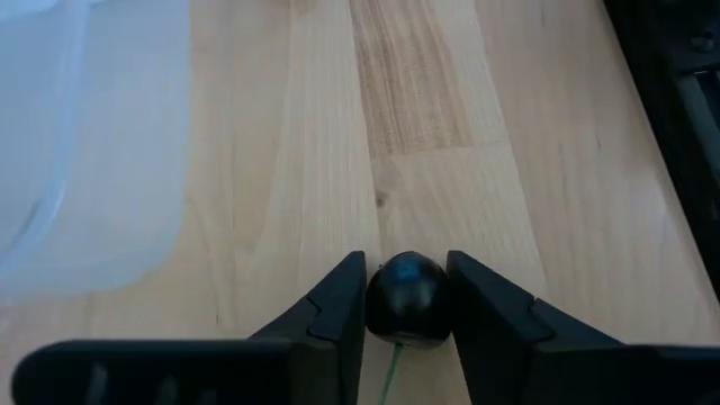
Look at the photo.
> Give the depth of the dark berry at (407, 297) relative to the camera. Answer in a sentence.
The camera is 9.0 centimeters from the dark berry at (407, 297).
> Range to pixel (153, 244)? Tell me briefly.
About 12.1 centimeters.
> Distance of pixel (648, 358) from camera < 8.6 centimeters? Answer yes or no.
Yes
> How far is pixel (683, 189) to the dark berry at (407, 297)? Tell me briefly.
About 9.9 centimeters, straight-line.
